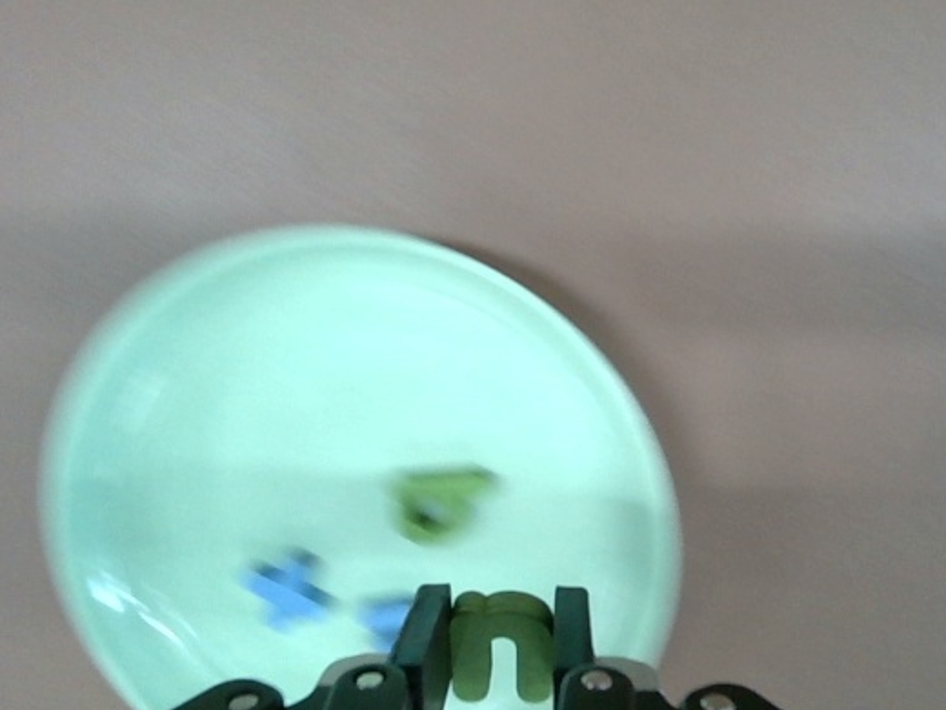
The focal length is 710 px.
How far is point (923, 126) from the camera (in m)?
0.210
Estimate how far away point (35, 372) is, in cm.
24.5
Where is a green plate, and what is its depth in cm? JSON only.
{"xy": [350, 397], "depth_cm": 23.5}
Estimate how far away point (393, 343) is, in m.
0.229
